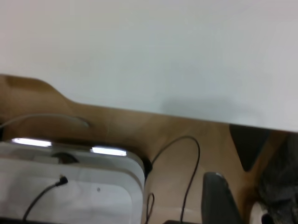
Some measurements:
What's the length of the vector from pixel (269, 91) to pixel (220, 104)? [meters] Roughly is fine. Approximately 0.07 m.
What's the length of the vector from pixel (139, 104) to pixel (273, 99)? [meters] Roughly is fine. Approximately 0.18 m.
What's the length of the vector from pixel (46, 42) to pixel (38, 22)? [meters] Roughly is fine. Approximately 0.03 m.
